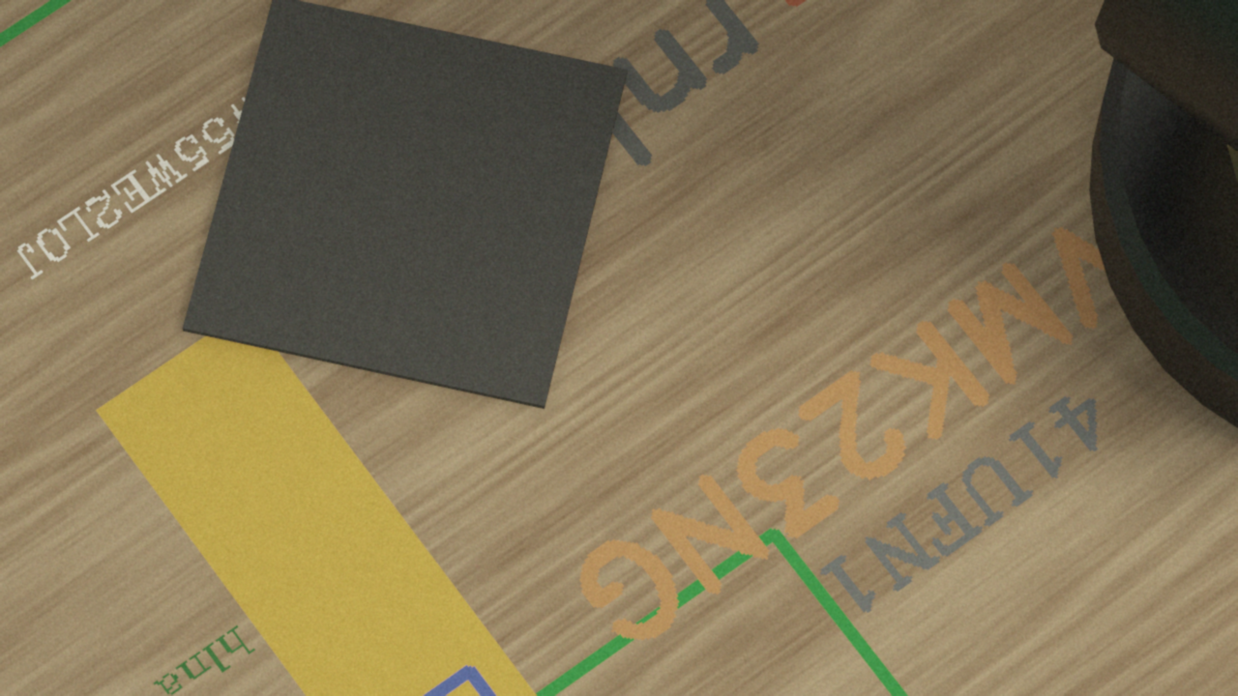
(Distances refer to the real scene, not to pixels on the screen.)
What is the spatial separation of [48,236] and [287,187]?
0.187 feet

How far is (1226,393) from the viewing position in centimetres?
112.1

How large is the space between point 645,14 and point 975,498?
0.467ft

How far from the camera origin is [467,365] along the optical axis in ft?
3.748

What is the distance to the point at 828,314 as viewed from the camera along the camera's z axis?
1149mm

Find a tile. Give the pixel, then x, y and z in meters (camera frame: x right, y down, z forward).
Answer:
(406, 201), at (-0.050, -0.034, 1.156)

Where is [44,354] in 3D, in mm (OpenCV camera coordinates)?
(-133, 1, 1146)

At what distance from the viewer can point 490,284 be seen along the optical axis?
1.149 m

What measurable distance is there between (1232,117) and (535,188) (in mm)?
189

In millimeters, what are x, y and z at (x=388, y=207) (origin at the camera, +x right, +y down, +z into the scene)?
(-54, -33, 1155)

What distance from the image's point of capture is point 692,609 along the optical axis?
1.125 meters

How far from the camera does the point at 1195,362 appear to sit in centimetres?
111.9

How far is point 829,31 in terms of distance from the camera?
117.2 centimetres

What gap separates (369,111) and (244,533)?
107 millimetres

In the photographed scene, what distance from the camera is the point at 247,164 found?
3.802 feet
